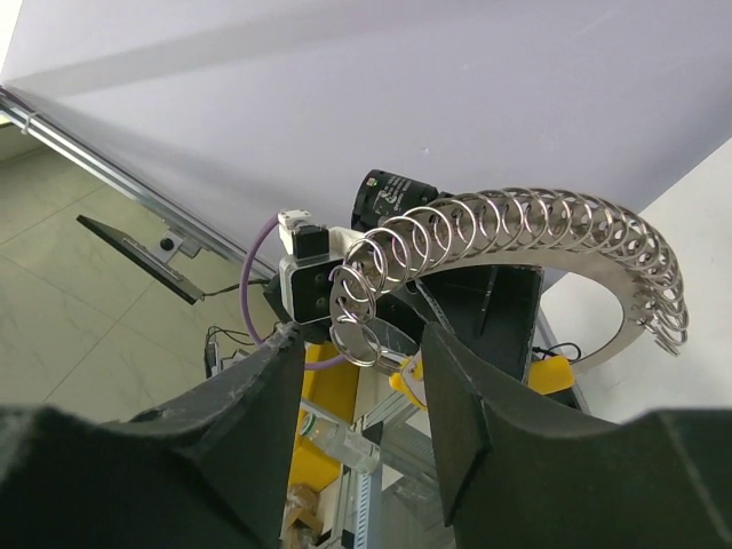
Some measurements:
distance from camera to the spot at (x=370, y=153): 0.733 meters
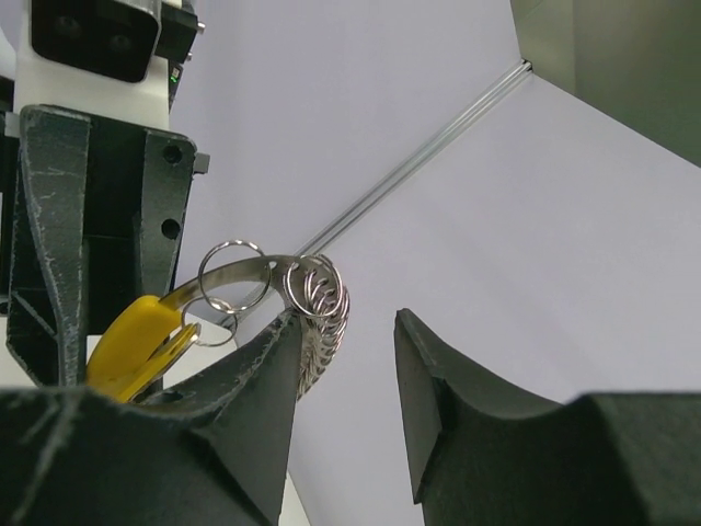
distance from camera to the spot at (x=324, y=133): 0.849 meters
